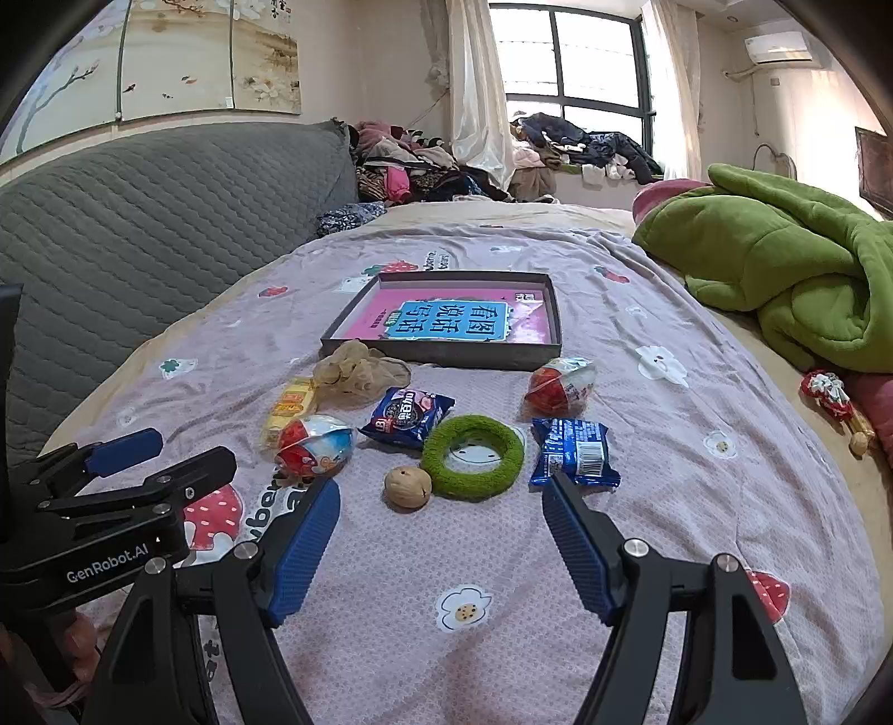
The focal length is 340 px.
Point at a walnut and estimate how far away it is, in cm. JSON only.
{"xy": [407, 487], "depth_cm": 22.5}
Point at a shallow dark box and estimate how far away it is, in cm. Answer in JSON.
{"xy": [446, 354], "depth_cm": 39.3}
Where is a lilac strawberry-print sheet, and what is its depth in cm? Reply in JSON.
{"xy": [641, 529], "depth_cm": 19.7}
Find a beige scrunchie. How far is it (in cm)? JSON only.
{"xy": [357, 367], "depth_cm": 33.1}
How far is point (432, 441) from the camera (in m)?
0.26
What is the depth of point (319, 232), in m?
1.25
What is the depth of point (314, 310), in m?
0.55
